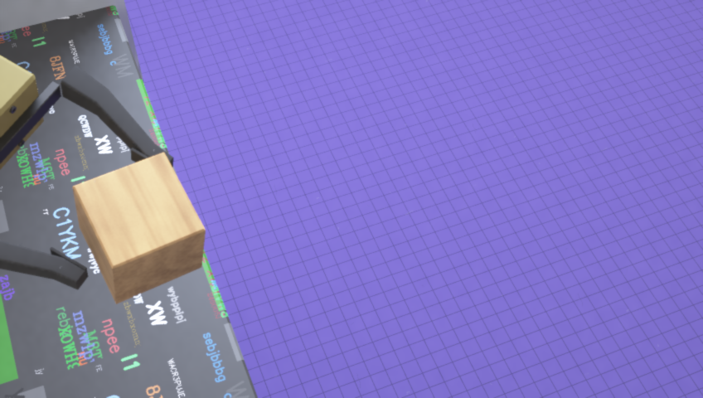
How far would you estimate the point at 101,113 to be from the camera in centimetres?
58.1

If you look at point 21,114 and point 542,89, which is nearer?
point 21,114

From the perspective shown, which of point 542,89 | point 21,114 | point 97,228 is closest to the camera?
point 97,228

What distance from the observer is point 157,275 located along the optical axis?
0.552m

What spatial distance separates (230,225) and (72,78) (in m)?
0.988

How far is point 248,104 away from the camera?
1722 mm

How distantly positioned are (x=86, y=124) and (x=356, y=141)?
2.836 ft

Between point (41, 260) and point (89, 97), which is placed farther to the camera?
point (89, 97)

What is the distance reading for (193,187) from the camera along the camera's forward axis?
5.269ft

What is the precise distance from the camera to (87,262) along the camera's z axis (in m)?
0.762

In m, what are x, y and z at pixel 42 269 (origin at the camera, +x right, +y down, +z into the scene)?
(-0.176, 0.040, 0.524)

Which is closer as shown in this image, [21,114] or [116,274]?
[116,274]

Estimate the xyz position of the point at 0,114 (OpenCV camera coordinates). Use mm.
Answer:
(-207, -50, 543)

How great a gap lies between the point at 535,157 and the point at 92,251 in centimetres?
120.6

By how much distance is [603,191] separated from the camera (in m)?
1.618

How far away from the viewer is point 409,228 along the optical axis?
1.565 meters

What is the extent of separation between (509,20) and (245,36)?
53.2cm

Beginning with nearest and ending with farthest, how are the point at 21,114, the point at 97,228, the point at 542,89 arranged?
the point at 97,228 < the point at 21,114 < the point at 542,89

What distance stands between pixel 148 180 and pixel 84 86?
8.9cm

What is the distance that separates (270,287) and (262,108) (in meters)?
0.386

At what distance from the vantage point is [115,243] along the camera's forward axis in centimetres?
51.6

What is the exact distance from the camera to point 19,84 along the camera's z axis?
553 mm

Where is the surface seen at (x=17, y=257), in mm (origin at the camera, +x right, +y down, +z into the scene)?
(-190, 33, 524)
